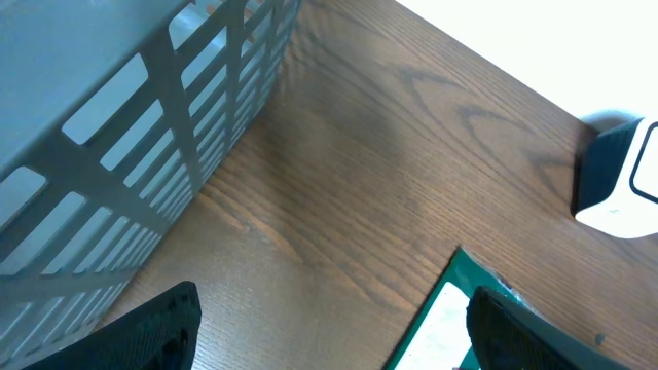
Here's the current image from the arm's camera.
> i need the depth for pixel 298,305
30.6 centimetres
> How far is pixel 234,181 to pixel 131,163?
20.4 centimetres
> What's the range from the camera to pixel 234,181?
32.1 centimetres
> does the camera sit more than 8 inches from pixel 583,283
yes
